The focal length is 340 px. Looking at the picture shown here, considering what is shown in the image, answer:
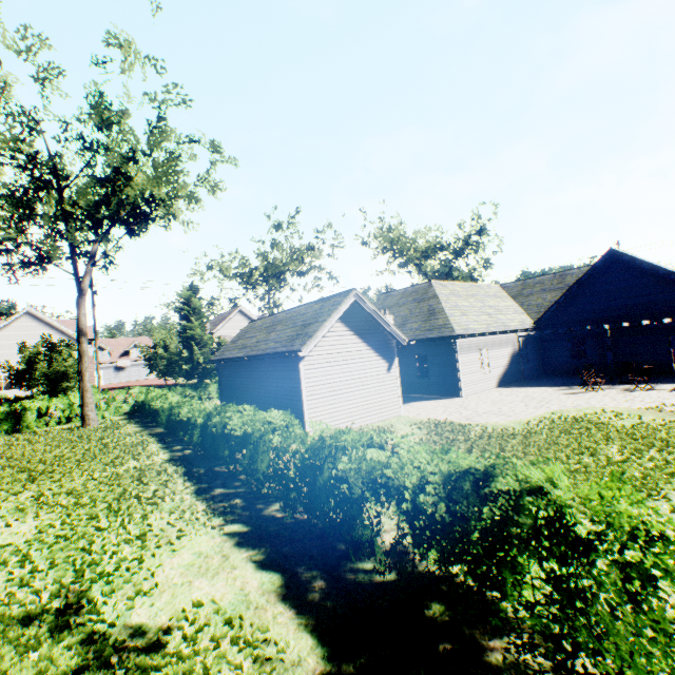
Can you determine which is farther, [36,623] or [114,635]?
[36,623]

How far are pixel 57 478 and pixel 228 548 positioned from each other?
22.9 ft

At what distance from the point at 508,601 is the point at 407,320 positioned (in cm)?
2076

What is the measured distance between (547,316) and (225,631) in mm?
26346

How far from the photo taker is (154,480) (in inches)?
360

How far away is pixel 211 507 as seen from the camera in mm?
7371

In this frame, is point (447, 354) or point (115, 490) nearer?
point (115, 490)

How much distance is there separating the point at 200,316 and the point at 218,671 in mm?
46881

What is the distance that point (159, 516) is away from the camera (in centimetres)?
698

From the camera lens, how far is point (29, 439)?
16.1 metres

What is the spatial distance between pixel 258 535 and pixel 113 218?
87.7 ft

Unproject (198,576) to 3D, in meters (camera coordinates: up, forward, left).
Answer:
(-3.55, 5.01, 2.06)

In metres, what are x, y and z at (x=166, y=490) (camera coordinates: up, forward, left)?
(-3.79, 8.34, 4.24)

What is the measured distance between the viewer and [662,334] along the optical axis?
19312 mm

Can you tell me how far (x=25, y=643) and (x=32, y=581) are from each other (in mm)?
1557

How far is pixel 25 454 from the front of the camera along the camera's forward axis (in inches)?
475

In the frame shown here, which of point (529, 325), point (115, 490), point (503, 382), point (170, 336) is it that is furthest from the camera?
point (170, 336)

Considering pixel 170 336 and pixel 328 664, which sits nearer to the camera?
pixel 328 664

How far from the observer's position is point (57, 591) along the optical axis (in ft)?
14.9

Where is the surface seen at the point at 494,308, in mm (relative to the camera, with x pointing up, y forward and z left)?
(2139, 24891, -11551)

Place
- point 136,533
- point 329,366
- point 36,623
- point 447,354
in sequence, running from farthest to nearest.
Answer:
1. point 447,354
2. point 329,366
3. point 136,533
4. point 36,623

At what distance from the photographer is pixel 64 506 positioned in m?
7.41

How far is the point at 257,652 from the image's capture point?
3.70 metres
